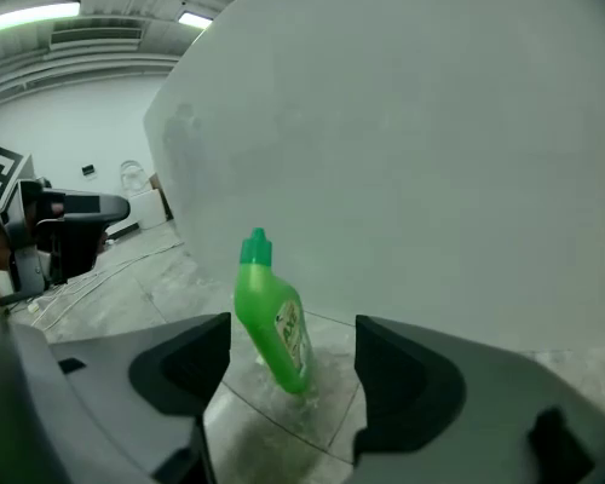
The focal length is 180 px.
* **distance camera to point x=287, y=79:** 6.8 in.
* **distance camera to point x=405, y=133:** 6.0 in.
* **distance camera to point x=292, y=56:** 6.0 in.
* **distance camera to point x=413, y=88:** 4.9 in.
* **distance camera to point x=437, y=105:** 4.9 in.
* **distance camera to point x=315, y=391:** 9.2 in.
